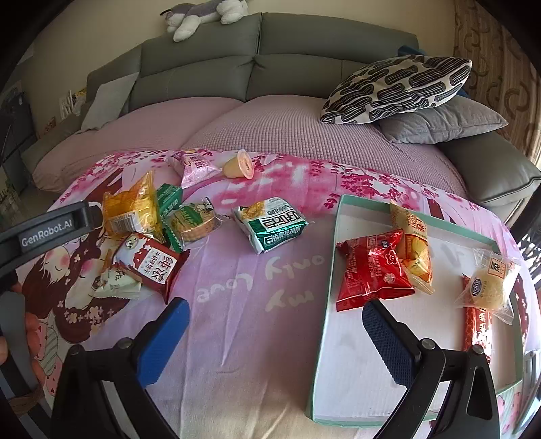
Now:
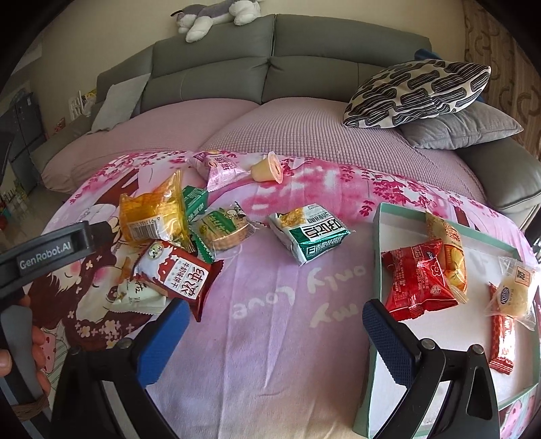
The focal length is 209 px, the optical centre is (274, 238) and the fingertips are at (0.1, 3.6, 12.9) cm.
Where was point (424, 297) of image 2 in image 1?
[378, 284]
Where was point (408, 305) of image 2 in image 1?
[361, 292]
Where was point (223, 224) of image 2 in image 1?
[192, 217]
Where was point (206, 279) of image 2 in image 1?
[174, 266]
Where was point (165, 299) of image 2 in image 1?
[140, 285]
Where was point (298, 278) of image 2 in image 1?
[256, 265]
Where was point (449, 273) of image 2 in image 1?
[409, 262]
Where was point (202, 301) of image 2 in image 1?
[169, 286]
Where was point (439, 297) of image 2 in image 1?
[394, 285]
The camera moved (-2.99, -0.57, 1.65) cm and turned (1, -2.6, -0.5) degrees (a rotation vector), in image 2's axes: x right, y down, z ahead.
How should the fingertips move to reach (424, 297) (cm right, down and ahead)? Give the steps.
In image 1: (378, 284)
Lens distortion: too large to triangulate
Depth by eye ~ 13.2 cm
Right of the camera ~ 12.2 cm
Down from the camera ~ 4.7 cm
From the fingertips = (right, down, depth) - fingertips = (12.2, 4.7, 13.2) - (0.1, 3.6, 12.9) = (12.1, 1.1, 0.3) cm
Between the fingers? no
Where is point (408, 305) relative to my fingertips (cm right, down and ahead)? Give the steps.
In image 1: (361, 292)
Lens distortion: too large to triangulate
Depth by eye ~ 14.0 cm
Right of the camera ~ 11.1 cm
Down from the camera ~ 5.5 cm
From the fingertips = (right, down, depth) - fingertips = (11.1, 5.5, 14.0) - (0.1, 3.6, 12.9) = (11.0, 1.9, 1.1) cm
Between the fingers? no
